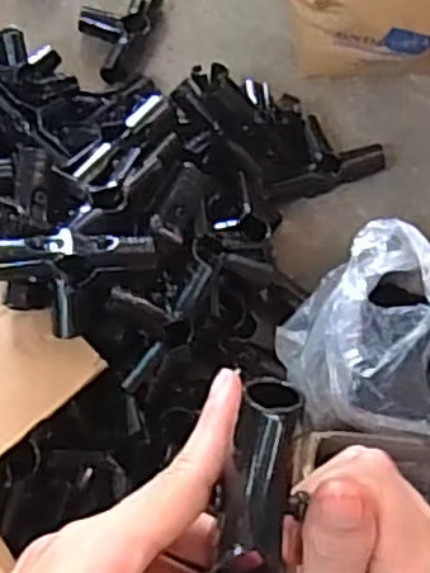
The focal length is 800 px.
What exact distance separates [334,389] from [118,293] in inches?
8.08

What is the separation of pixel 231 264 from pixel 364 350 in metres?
0.132

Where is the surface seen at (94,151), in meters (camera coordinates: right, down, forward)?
(-0.109, -0.123, 0.718)

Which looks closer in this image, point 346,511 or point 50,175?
point 346,511

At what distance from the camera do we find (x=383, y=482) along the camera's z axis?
0.285 m

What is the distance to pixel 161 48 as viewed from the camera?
94.2 cm

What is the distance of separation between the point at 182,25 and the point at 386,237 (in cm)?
40.7

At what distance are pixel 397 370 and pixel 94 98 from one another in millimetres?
418

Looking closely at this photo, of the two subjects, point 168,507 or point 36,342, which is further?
point 36,342

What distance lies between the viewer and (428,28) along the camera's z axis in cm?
86.9

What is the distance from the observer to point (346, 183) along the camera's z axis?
88.7cm

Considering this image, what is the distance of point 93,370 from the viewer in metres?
0.638

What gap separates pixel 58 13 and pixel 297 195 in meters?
0.369

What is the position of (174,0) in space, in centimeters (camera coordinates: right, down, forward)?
(-5.0, -35.5, 97.5)

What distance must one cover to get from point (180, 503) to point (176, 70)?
73.6 centimetres

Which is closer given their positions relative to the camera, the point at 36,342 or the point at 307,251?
the point at 36,342

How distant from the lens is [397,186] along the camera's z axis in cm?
89.2

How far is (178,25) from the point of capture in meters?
0.958

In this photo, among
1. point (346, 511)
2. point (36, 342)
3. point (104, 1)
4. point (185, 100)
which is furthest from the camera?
point (104, 1)

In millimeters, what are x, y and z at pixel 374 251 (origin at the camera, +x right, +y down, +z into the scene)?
(141, -32, 720)

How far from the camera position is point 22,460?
2.059ft

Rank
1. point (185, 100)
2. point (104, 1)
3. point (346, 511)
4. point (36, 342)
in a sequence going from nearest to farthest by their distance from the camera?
1. point (346, 511)
2. point (36, 342)
3. point (185, 100)
4. point (104, 1)

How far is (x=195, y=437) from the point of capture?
293 millimetres
